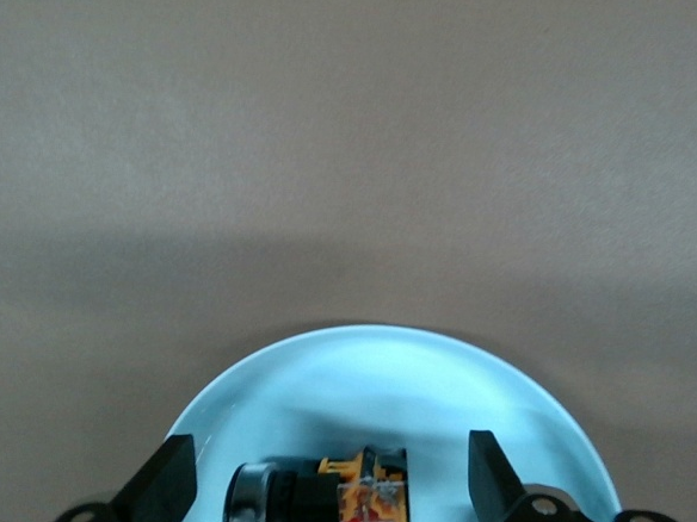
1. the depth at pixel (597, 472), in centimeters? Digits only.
16
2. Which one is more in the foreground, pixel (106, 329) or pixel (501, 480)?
pixel (501, 480)
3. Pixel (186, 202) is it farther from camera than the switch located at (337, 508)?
Yes.
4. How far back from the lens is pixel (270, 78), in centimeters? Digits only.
18
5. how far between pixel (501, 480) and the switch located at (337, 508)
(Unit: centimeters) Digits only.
7
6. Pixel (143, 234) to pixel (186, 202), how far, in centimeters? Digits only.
2
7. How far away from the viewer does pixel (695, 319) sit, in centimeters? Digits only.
17
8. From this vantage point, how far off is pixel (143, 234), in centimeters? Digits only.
19
